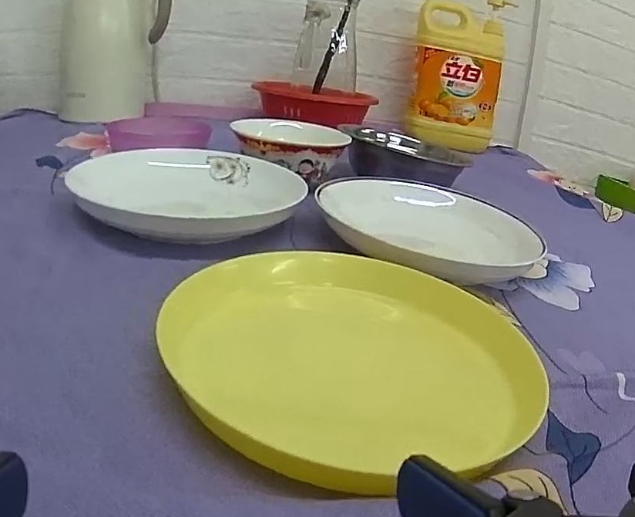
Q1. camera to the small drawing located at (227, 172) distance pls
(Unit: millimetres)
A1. 487 millimetres.

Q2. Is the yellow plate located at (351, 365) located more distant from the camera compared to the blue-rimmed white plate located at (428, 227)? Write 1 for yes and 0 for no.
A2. 0

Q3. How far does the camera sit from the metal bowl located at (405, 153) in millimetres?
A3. 524 millimetres.

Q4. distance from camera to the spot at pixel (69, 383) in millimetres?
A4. 222 millimetres.

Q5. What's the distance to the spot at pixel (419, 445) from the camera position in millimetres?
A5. 222 millimetres.

